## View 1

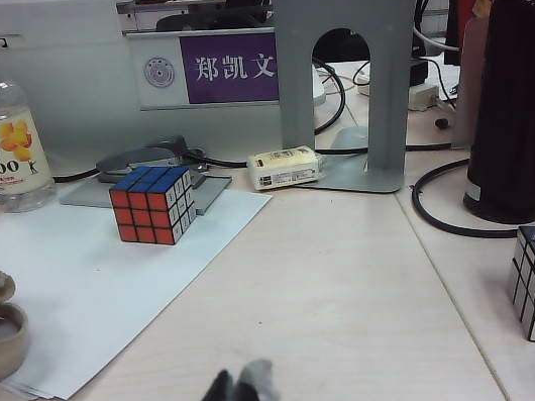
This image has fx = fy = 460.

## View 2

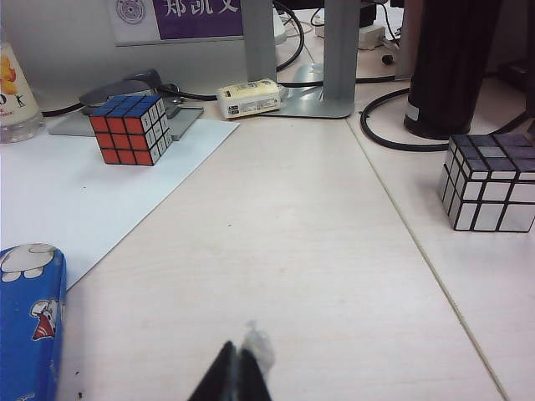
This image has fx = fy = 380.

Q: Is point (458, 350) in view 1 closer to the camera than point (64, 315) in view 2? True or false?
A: False
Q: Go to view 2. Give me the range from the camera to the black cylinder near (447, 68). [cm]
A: 38.7
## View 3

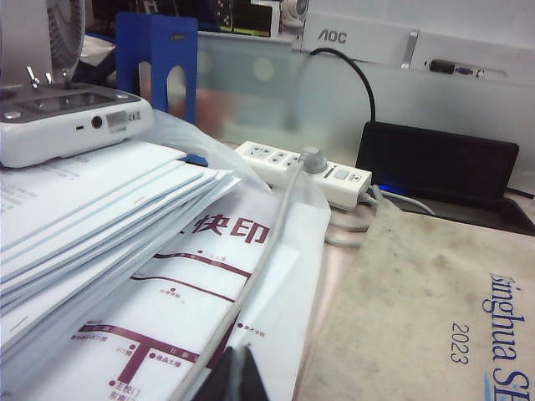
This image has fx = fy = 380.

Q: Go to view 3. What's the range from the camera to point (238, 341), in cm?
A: 27.0
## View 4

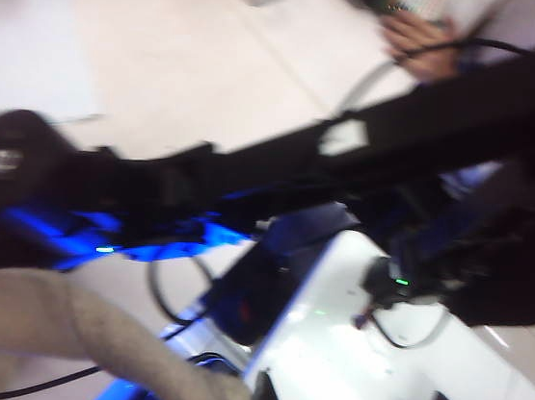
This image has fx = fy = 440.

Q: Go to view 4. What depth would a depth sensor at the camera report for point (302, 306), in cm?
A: 52.3
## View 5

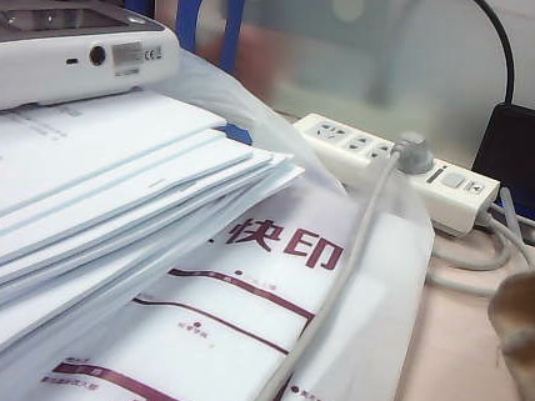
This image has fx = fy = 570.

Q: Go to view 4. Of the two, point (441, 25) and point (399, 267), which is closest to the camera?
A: point (399, 267)
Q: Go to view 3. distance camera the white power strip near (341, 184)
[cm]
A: 47.7
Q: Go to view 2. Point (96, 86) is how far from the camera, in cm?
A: 55.1
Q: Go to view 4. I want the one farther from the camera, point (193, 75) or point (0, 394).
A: point (193, 75)
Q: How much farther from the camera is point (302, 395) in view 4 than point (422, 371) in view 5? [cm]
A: 15.9
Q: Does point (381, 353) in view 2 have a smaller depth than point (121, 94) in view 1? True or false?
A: True
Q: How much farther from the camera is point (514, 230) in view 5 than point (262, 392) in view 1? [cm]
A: 20.7
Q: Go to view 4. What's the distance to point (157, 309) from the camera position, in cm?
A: 45.4
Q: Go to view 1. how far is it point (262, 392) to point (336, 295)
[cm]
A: 10.5
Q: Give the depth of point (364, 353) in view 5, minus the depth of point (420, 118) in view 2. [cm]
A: -12.4
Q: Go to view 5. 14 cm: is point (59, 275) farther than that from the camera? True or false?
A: True
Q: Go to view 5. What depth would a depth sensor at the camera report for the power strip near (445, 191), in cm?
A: 46.1
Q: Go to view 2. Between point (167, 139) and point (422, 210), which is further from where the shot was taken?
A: point (167, 139)
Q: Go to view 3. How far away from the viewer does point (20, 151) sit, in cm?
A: 32.2
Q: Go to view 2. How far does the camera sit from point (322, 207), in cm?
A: 33.8
